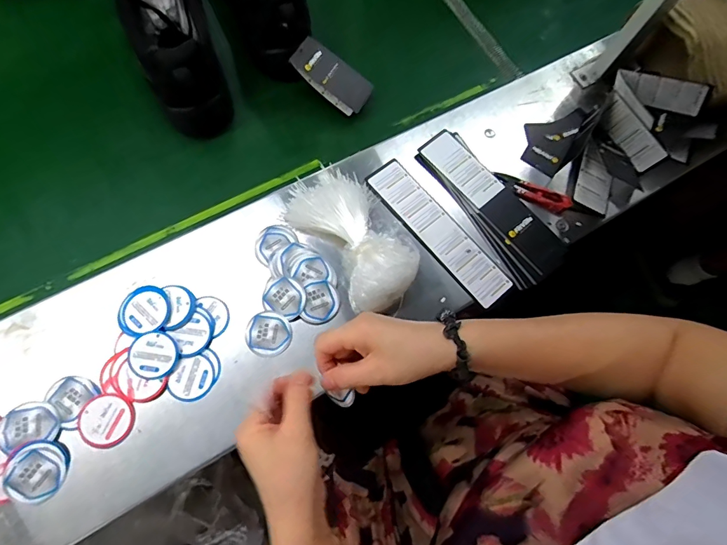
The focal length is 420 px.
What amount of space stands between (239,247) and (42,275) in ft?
0.749

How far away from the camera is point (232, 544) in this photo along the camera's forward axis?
0.518 m

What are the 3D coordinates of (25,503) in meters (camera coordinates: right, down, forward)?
(-0.310, 0.211, 0.382)

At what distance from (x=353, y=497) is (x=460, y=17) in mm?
705

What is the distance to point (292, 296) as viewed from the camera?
46.5 cm

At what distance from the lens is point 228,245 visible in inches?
19.18

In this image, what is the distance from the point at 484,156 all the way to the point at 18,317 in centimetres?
56.3

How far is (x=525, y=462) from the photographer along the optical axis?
325 mm

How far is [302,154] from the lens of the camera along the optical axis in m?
0.563

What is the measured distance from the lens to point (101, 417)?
0.410 m

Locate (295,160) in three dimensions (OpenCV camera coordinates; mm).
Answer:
(-91, -150, 563)

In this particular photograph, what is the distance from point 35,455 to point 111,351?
109 millimetres

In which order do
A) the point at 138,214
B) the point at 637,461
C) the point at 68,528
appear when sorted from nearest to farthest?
1. the point at 637,461
2. the point at 68,528
3. the point at 138,214

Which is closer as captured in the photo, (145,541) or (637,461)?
(637,461)

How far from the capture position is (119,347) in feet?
1.427

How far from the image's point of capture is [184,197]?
534 mm

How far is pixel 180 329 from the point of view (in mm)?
444

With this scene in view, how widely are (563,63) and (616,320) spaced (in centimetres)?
42.3

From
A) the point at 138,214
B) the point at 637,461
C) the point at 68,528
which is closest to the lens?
the point at 637,461

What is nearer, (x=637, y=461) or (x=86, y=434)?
(x=637, y=461)

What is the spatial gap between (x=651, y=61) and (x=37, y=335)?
31.77 inches

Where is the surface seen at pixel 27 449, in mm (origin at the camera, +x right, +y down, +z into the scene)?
(-314, 165, 390)

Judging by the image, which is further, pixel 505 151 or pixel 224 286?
pixel 505 151
